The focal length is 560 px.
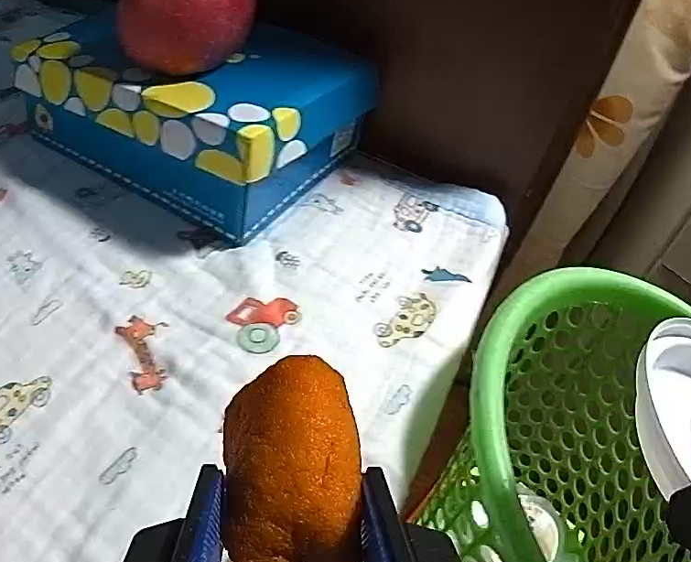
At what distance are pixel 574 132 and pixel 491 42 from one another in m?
0.10

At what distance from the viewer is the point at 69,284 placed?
0.968 ft

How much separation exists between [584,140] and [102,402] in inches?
25.09

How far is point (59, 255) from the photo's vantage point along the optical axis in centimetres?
30.9

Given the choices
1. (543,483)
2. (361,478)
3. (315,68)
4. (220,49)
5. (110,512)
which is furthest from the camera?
(543,483)

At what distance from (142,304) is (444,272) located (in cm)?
18.7

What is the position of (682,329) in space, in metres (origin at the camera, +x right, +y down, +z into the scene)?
(0.129, 0.015, 0.187)

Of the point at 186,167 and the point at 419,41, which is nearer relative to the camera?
the point at 186,167

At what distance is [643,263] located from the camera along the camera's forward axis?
671 millimetres

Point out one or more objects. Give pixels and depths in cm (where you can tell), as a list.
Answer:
- green mesh basket (554, 379)
- blue dotted box (197, 132): 29.5 cm
- red apple (188, 8): 28.4 cm

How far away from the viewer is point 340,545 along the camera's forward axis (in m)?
0.10

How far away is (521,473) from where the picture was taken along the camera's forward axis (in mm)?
448

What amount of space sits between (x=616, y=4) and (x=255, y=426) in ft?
1.18

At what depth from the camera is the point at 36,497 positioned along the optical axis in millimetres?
205

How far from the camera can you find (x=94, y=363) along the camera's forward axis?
26.2 cm

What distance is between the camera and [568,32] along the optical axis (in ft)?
1.11

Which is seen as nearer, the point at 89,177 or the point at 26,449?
the point at 26,449

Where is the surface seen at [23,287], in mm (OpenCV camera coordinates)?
(-183, 0, 286)
